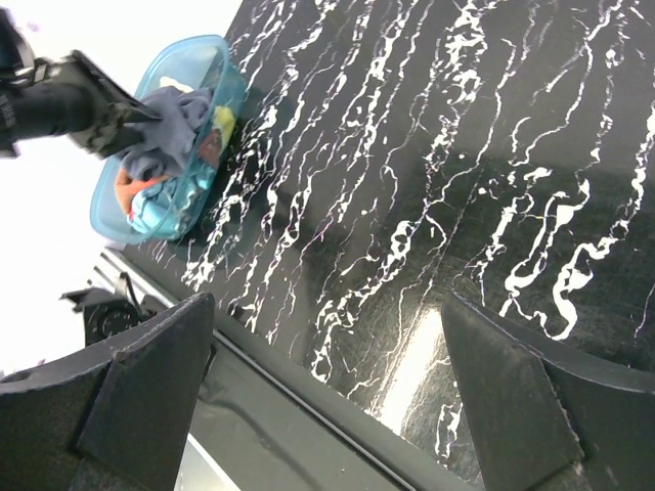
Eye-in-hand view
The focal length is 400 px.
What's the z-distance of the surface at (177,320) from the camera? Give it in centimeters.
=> roughly 11.5cm
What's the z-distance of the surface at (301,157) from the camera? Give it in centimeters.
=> roughly 56.6cm
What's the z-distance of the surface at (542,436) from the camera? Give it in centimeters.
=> roughly 8.1cm
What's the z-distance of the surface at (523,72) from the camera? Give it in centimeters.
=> roughly 42.3cm
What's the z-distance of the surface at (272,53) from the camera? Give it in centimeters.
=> roughly 67.3cm
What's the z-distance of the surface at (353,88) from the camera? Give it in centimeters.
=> roughly 54.9cm
